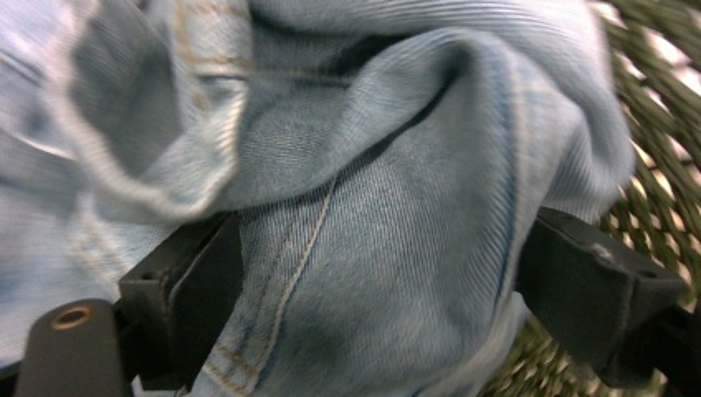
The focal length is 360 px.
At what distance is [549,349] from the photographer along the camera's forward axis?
0.17 metres

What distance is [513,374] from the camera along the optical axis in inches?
6.83

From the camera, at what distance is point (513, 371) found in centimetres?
17.3

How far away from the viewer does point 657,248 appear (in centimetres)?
17.5
